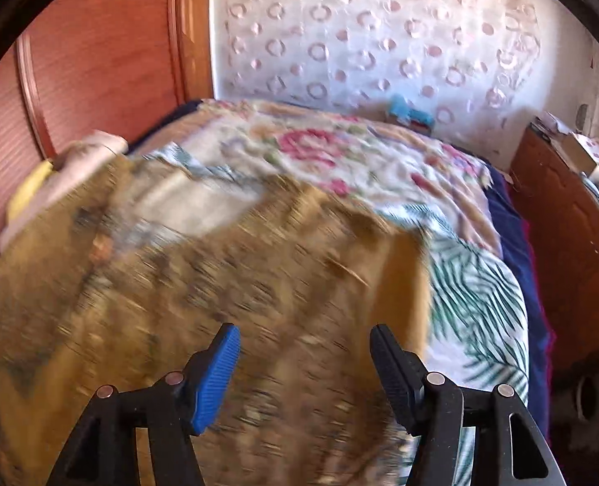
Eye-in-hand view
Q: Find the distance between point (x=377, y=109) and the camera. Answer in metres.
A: ~1.612 m
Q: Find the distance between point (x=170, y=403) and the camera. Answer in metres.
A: ~0.057 m
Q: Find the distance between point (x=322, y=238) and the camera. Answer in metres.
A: ~0.222 m
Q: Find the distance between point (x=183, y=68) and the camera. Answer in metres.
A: ~0.932 m
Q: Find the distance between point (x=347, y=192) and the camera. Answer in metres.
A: ~0.728 m
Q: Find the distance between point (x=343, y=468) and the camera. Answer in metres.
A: ~0.105 m
